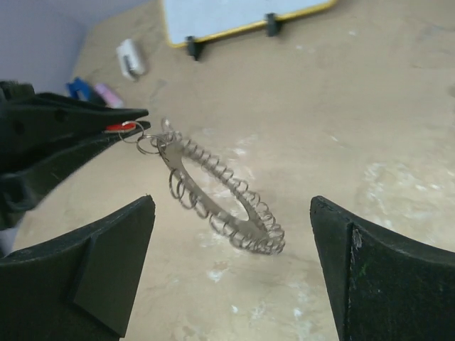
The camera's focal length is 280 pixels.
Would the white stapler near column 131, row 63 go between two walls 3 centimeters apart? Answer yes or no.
No
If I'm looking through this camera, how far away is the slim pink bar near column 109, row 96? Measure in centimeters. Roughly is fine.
59
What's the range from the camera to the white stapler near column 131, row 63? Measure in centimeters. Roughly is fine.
56
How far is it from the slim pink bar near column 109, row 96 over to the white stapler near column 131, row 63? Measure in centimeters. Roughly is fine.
8
